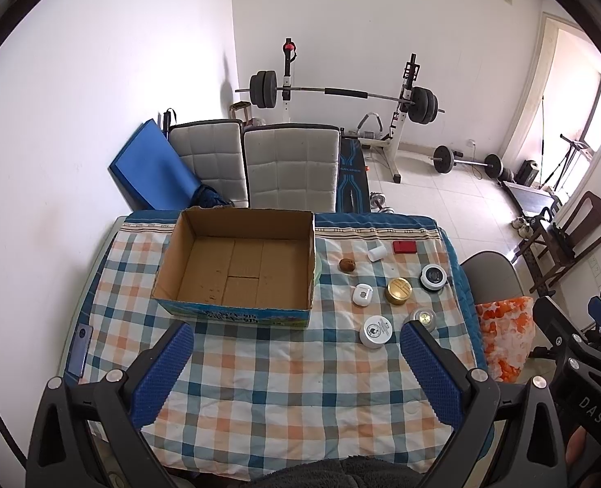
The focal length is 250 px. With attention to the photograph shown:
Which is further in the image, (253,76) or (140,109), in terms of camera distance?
(253,76)

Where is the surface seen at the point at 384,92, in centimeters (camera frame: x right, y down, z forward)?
(77.4, -139.2, 191.0)

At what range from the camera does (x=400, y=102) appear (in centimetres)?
173.1

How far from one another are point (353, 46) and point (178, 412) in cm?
243.9

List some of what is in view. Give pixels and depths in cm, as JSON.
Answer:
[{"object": "checked tablecloth", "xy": [295, 379], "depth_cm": 45.9}]

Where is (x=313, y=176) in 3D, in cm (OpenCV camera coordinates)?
(5.5, -28.9, 104.4)

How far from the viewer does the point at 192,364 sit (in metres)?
0.464

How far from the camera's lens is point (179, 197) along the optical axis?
101.6 cm

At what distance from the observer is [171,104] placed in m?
1.002

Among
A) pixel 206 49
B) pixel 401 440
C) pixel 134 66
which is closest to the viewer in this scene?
pixel 401 440

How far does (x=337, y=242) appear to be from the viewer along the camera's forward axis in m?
0.680

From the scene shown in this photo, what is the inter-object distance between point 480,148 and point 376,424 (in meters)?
3.035

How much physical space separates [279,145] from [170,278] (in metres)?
0.665

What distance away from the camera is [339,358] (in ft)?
1.601

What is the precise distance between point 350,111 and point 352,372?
7.251 feet

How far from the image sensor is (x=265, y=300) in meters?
0.569

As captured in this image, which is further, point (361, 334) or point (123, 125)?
point (123, 125)

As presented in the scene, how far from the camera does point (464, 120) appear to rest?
1.991 m
